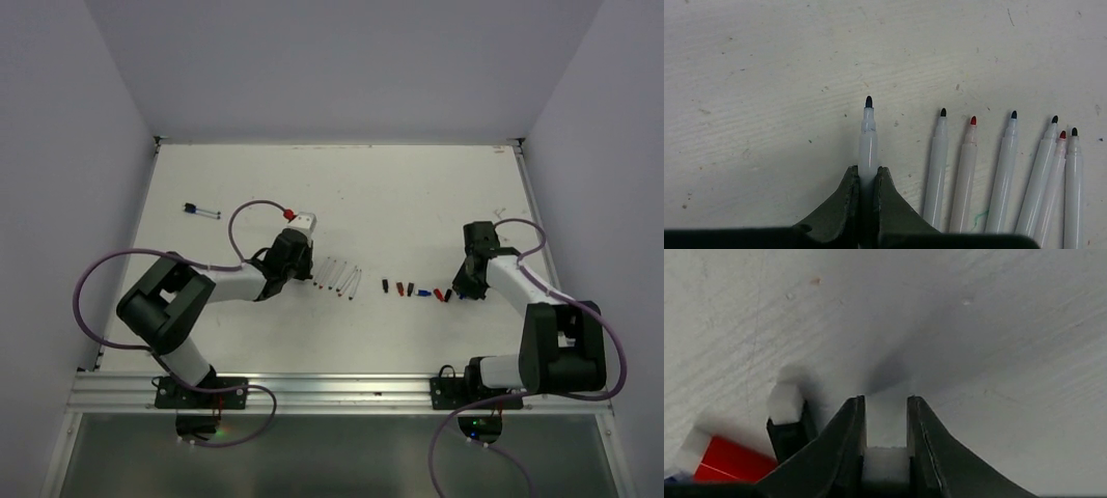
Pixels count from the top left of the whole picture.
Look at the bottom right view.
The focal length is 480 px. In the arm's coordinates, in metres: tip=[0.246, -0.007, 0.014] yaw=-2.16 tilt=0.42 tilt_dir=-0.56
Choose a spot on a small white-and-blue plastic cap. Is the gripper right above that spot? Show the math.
Small white-and-blue plastic cap: at (884, 467)
Going straight down, the gripper lands at: (886, 388)
Error right in the image ~ 0.000 m
Error up in the image ~ 0.000 m
Image right, in the arm's axes = (cos(yaw), sin(yaw)) = (cos(-2.16), sin(-2.16)) = (-0.556, -0.831)
Image up, in the arm's axes = (-sin(yaw), cos(yaw)) = (0.831, -0.556)
Move = error right * image right + error up * image up = 0.000 * (-0.556, -0.831) + 0.000 * (0.831, -0.556) = (0.000, 0.000) m
Target = tip + move = (0.246, -0.007) + (0.000, 0.000) = (0.246, -0.007) m
Length of the move = sqrt(0.000**2 + 0.000**2) = 0.000 m
Lined up (within 0.02 m)? 0.000 < 0.02, so yes
